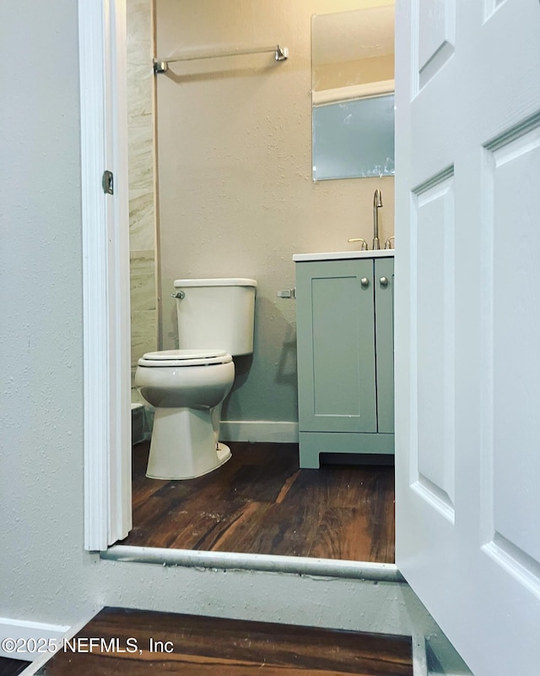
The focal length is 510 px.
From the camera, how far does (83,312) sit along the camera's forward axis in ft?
4.10

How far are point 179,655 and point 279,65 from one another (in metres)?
2.42

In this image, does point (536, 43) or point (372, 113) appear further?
point (372, 113)

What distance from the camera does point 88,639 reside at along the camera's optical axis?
1131 millimetres

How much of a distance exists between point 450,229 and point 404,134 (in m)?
0.31

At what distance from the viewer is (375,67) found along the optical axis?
7.68ft

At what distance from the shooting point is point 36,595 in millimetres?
1308

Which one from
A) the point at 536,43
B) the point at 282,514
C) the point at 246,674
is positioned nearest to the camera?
the point at 536,43

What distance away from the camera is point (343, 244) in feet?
7.91

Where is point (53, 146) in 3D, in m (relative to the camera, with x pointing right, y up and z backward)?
(-0.54, 0.48, -1.27)

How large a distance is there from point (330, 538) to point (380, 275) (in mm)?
1042

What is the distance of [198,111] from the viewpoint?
2.57 meters

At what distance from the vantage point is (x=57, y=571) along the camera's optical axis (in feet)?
4.25

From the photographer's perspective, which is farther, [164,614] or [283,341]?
[283,341]

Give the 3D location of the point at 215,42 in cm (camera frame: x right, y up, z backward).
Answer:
(-27, 146, -253)

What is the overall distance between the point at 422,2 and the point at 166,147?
1879mm

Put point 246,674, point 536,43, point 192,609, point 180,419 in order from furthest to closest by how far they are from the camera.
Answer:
point 180,419 > point 192,609 > point 246,674 > point 536,43

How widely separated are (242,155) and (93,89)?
136cm

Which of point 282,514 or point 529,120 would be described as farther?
point 282,514

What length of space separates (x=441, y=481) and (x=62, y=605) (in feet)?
3.31

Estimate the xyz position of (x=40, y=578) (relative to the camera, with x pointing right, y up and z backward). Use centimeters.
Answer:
(-59, -61, -131)

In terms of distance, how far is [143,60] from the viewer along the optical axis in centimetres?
260

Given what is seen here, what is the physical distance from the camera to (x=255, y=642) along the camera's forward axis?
108 centimetres
